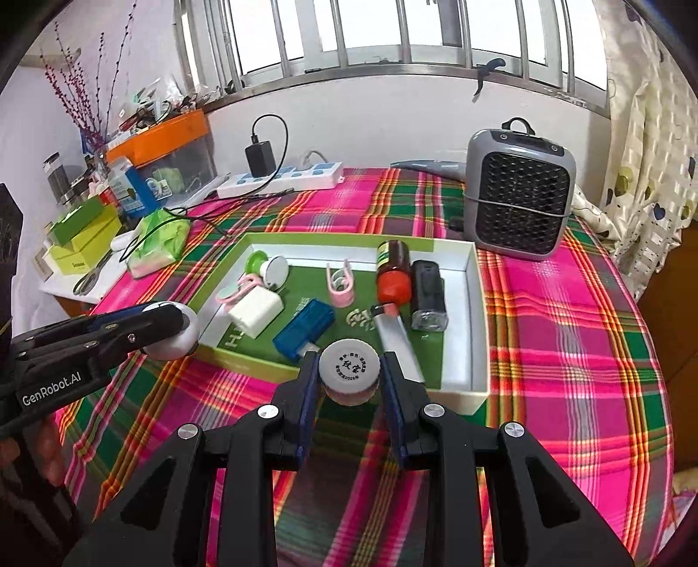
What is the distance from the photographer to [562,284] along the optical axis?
0.218m

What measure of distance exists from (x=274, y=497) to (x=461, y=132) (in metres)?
0.680

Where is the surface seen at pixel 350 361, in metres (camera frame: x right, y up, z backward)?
(0.001, -0.029, -0.112)

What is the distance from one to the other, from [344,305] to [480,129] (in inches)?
21.28

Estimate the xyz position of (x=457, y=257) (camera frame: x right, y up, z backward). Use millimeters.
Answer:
(103, 34, -236)

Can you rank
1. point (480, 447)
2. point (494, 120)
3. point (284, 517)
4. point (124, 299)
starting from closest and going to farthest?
point (480, 447)
point (284, 517)
point (124, 299)
point (494, 120)

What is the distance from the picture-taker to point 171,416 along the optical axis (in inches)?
6.67

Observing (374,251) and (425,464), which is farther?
(374,251)

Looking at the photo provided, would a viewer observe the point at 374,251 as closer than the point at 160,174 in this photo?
Yes

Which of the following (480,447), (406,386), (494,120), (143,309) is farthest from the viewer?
(494,120)

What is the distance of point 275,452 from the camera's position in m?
0.065

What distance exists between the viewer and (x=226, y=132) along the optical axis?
57.3 centimetres

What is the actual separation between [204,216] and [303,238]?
0.967 ft

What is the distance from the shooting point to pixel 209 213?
17.40 inches

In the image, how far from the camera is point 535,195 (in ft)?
0.636

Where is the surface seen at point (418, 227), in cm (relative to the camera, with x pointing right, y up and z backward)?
(8.3, 7.6, -30.0)

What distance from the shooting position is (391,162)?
22.65 inches

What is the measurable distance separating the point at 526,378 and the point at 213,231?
0.437 meters

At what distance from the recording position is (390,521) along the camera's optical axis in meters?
0.111

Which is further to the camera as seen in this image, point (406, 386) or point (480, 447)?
point (406, 386)

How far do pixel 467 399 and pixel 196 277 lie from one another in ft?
1.049

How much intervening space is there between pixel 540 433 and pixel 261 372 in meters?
0.201

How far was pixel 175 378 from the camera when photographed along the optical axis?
0.642 ft
